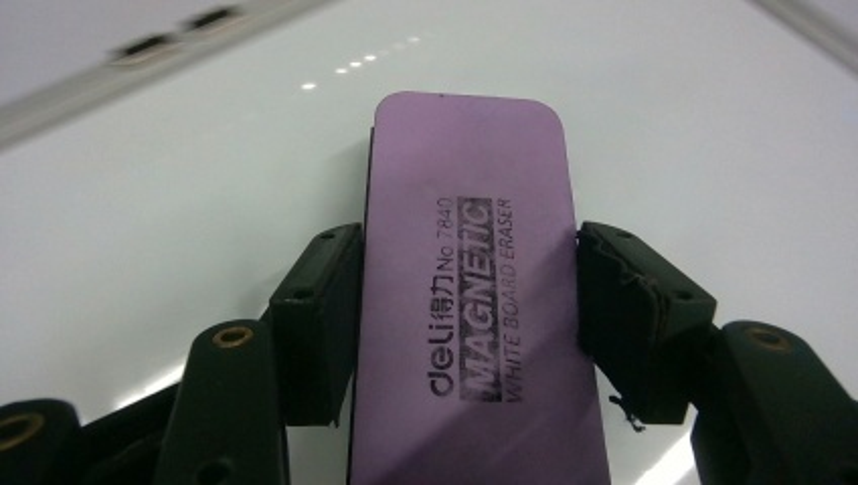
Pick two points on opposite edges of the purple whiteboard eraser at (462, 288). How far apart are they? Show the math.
Real size ≈ 4.3 cm
Edge pixels: (365, 288), (575, 288)
Size in the image = 575 - 365 = 210 px
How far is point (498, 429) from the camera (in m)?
0.08
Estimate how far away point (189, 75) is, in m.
0.15
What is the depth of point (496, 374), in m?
0.08
